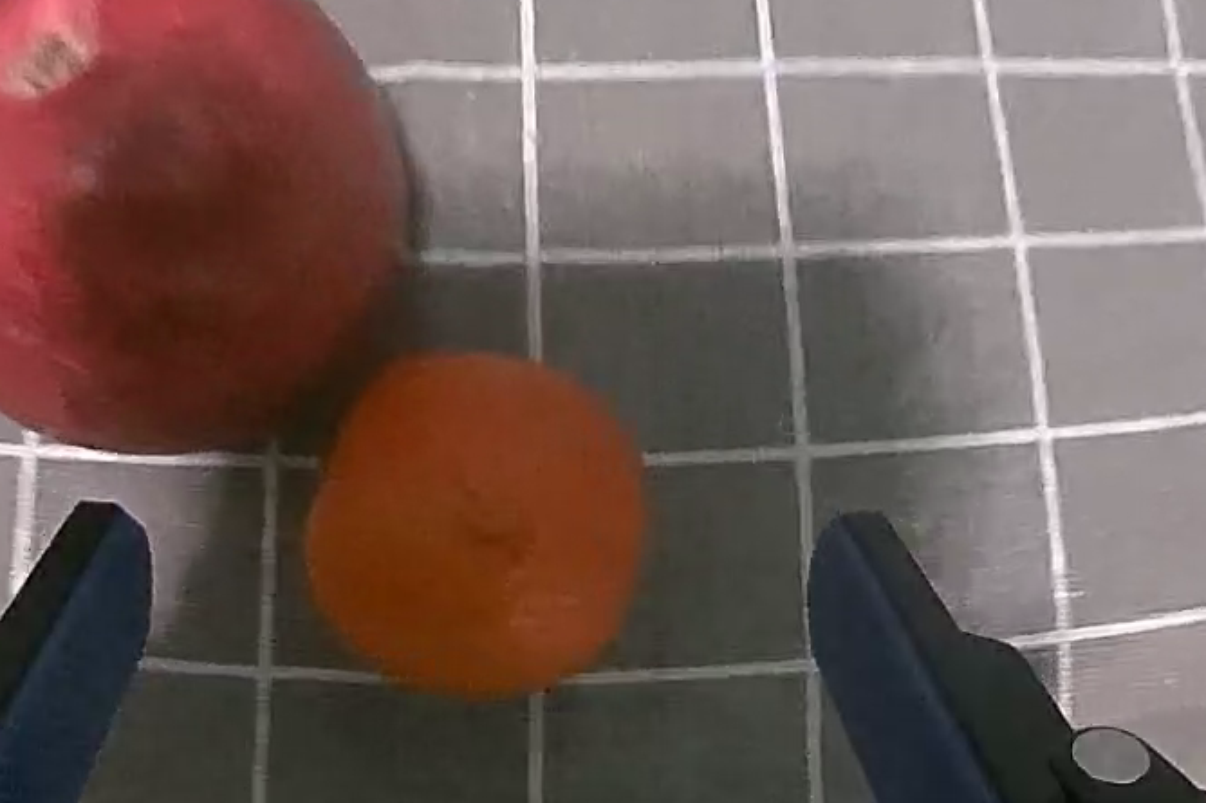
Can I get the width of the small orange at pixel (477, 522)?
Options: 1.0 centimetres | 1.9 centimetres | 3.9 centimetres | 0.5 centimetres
3.9 centimetres
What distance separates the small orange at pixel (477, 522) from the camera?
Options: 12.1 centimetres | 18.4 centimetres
12.1 centimetres
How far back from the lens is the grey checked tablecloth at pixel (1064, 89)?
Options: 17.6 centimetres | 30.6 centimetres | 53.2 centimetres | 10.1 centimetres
17.6 centimetres
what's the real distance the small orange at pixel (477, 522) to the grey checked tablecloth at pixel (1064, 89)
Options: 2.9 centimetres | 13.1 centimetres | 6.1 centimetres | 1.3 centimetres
13.1 centimetres
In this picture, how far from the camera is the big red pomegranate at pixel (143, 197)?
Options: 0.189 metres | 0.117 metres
0.117 metres
